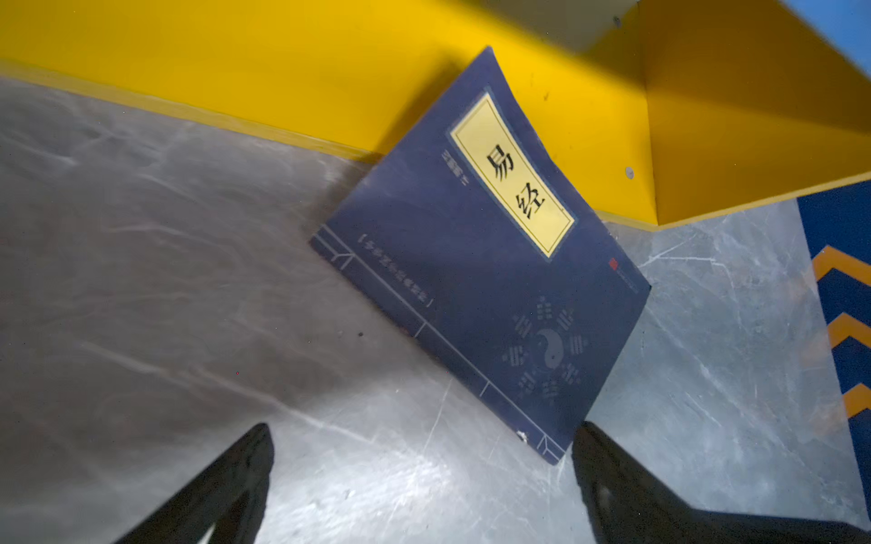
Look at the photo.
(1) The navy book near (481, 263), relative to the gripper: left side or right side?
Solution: Right.
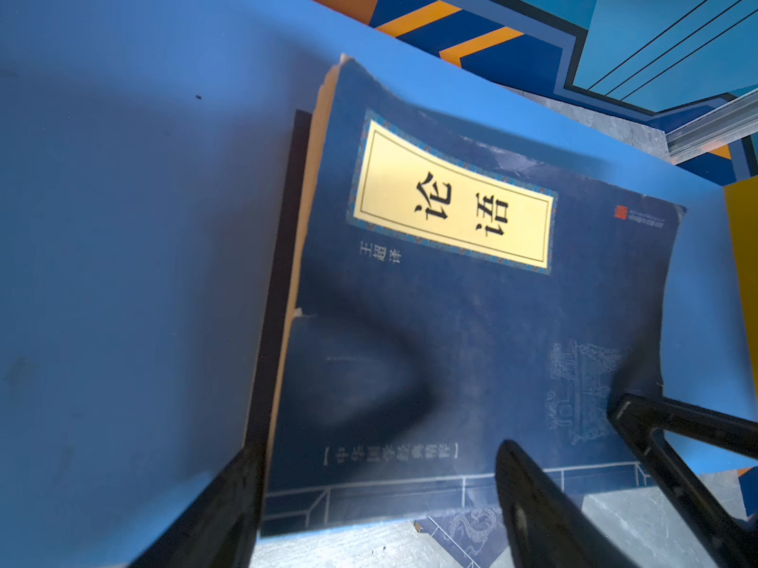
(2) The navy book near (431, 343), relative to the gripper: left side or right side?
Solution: Right.
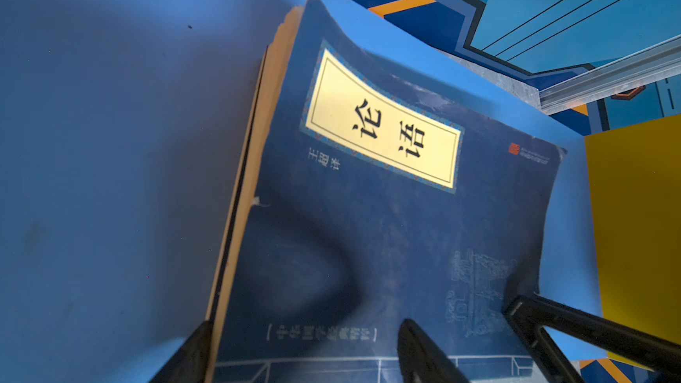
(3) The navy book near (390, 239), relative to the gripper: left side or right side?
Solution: Right.
